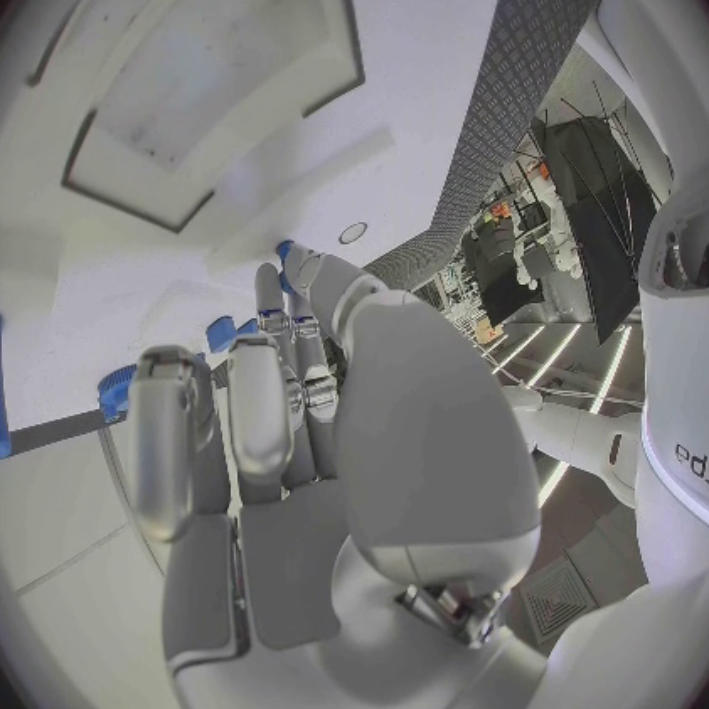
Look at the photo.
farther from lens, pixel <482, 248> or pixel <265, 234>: pixel <482, 248>
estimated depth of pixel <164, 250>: 7 cm
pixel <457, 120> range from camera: 8 cm
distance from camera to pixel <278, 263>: 13 cm
